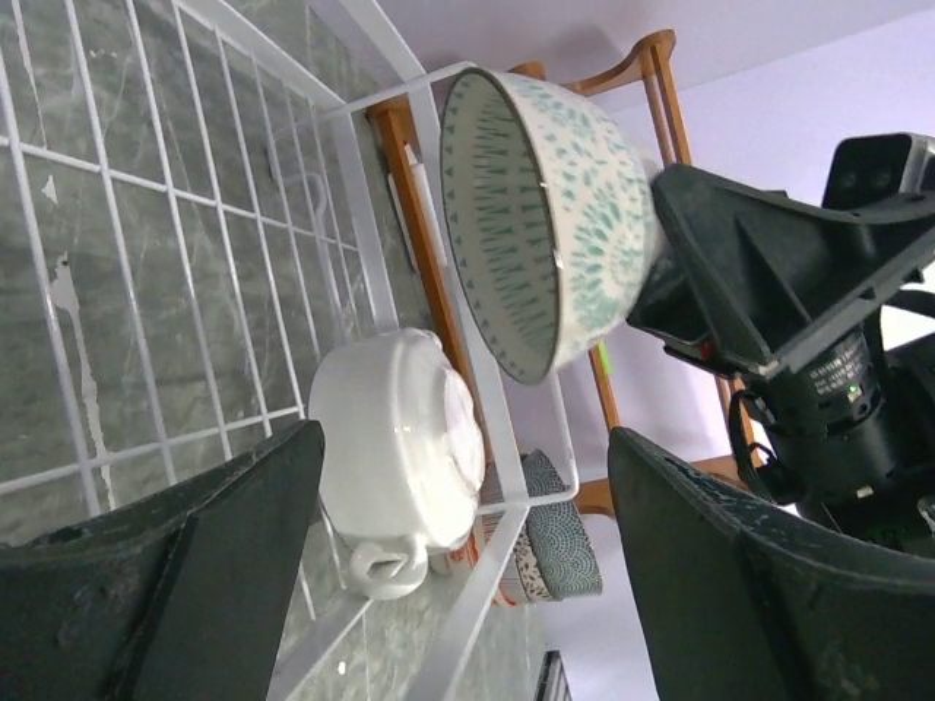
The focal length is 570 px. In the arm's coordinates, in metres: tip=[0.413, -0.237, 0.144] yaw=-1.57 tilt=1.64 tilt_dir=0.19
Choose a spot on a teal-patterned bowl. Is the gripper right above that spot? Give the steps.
Teal-patterned bowl: pixel (550, 218)
Spot straight below the gripper: (76, 526)
Gap right in the picture ≈ -0.027 m (measured parallel to the ground, though from here the point appears right of the landing spot)
Gap up in the picture ≈ 0.046 m
Picture right, in the arm's axes = (cos(yaw), sin(yaw)) = (cos(-1.57), sin(-1.57)) = (0.001, -1.000)
Picture up, in the arm's axes = (-sin(yaw), cos(yaw)) = (1.000, 0.001)
Move = gap right * picture right + gap up * picture up = -0.027 * (0.001, -1.000) + 0.046 * (1.000, 0.001) = (0.046, 0.027) m
Goal = tip + move = (0.413, -0.237) + (0.046, 0.027) = (0.459, -0.210) m
Length of the move = sqrt(0.046^2 + 0.027^2) = 0.053 m
Lined up (within 0.02 m)? 0.053 >= 0.02, so no
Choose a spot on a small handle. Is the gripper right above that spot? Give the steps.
Small handle: pixel (387, 570)
Spot straight below the gripper: (76, 526)
Gap right in the picture ≈ 0.087 m
Gap up in the picture ≈ 0.021 m (measured parallel to the ground, though from here the point appears below the landing spot)
Picture right, in the arm's axes = (cos(yaw), sin(yaw)) = (cos(-1.57), sin(-1.57)) = (0.001, -1.000)
Picture up, in the arm's axes = (-sin(yaw), cos(yaw)) = (1.000, 0.001)
Move = gap right * picture right + gap up * picture up = 0.087 * (0.001, -1.000) + 0.021 * (1.000, 0.001) = (0.021, -0.087) m
Goal = tip + move = (0.413, -0.237) + (0.021, -0.087) = (0.434, -0.324) m
Length of the move = sqrt(0.021^2 + (-0.087)^2) = 0.089 m
Lined up (within 0.02 m)? 0.089 >= 0.02, so no
